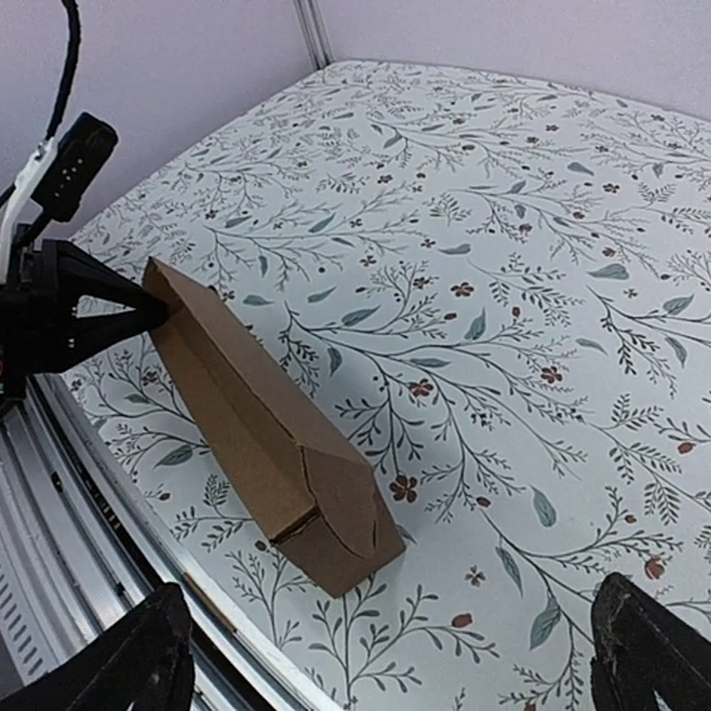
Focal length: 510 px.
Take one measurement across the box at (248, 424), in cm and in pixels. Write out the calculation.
Real size ~ 5.5 cm
Edge pixels: (211, 450), (301, 389)
Apparent size = sqrt((301 - 211)**2 + (450 - 389)**2) = 109 px
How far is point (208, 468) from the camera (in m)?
0.33
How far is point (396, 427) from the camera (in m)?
0.32
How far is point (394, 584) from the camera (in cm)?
25.9
